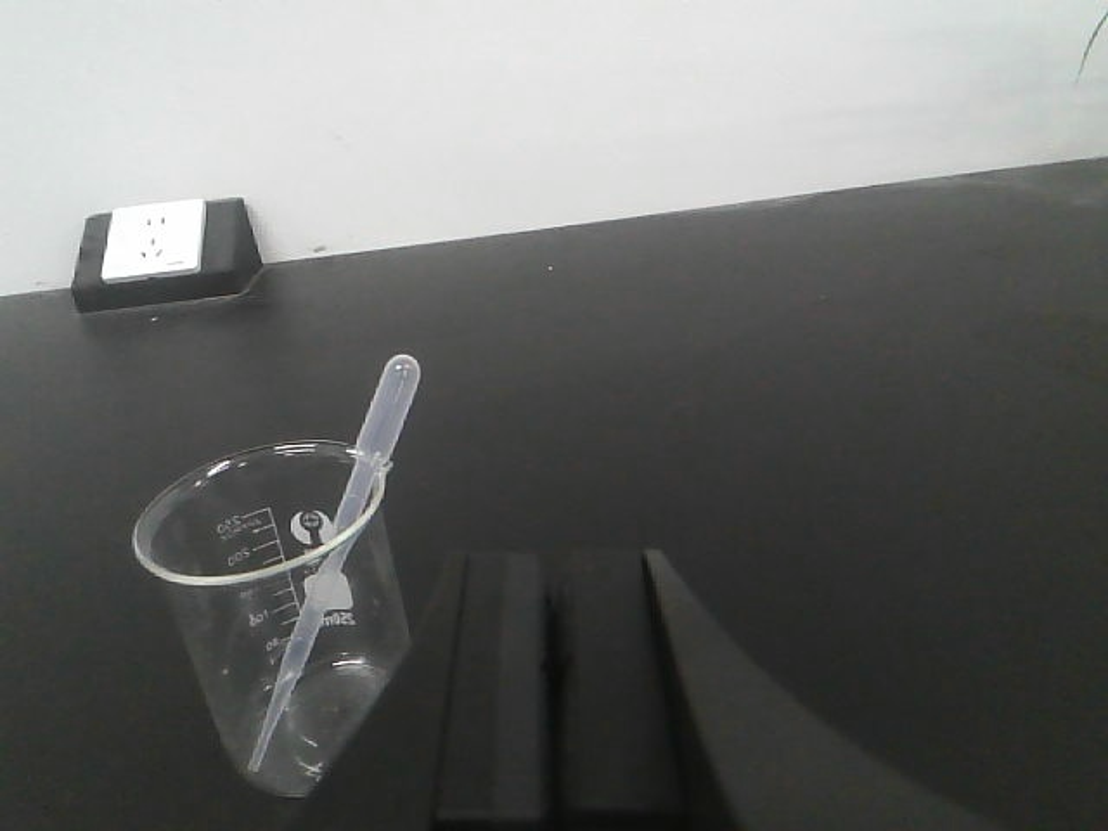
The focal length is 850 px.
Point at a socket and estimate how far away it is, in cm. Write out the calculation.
Location: (156, 241)
Edge pixels: (106, 246), (202, 235)
Size in pixels = √((202 - 106)² + (246 - 235)²) = 97 px
Real size ≈ 8.7 cm
Depth = focal length · real size / size in pixels = 850 · 8.7 / 97 = 76.2 cm
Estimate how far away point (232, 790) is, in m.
0.284
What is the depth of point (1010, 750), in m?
0.266
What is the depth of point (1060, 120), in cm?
87.9
